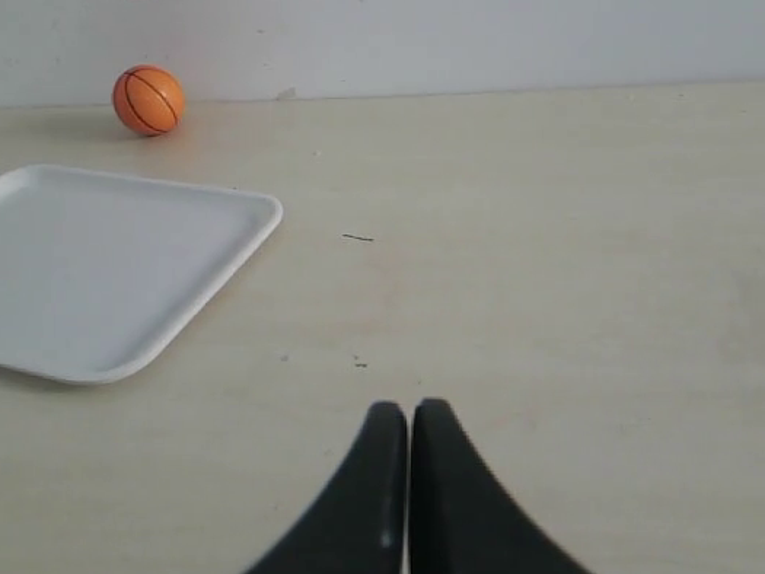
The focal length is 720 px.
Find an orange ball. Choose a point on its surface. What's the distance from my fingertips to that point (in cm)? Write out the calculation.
Where the fingertips would meet: pixel (410, 453), depth: about 12.0 cm
Orange ball: pixel (147, 98), depth: about 61.8 cm
Forward = object depth - fingertip depth = 61.8 - 12.0 = 49.8 cm
Right of the fingertips: about -22.7 cm
Down from the fingertips: about -17.2 cm
Distance = sqrt(forward^2 + right^2 + down^2) = sqrt(49.8^2 + (-22.7)^2 + (-17.2)^2) = 57.4 cm
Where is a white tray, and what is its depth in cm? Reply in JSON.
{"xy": [80, 268], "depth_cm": 48.7}
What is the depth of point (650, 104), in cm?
61.3
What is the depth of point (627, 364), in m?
0.366
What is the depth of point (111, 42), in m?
0.684
